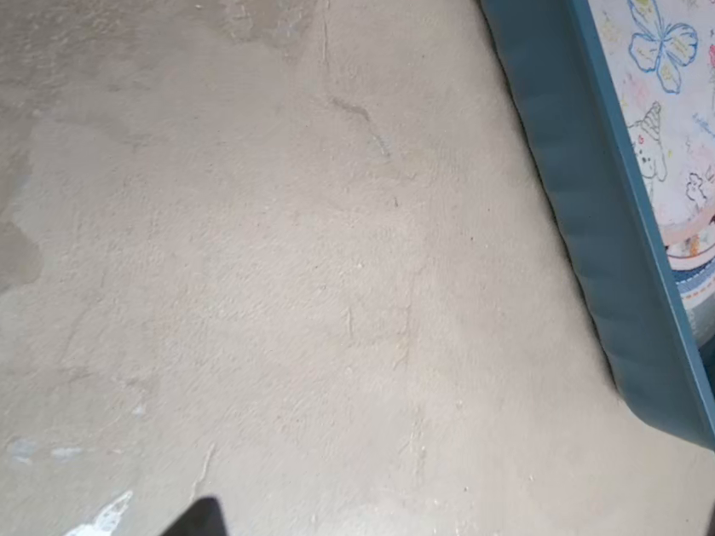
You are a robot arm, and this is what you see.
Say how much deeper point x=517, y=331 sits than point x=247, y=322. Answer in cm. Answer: 5.5 centimeters.
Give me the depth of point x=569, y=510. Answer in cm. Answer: Depth: 28.7 centimeters.
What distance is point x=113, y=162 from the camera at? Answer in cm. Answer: I'd estimate 19.5 centimeters.
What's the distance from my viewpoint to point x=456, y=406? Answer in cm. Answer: 25.4 centimeters from the camera.
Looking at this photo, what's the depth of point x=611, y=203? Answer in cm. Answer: Roughly 22.1 centimeters.
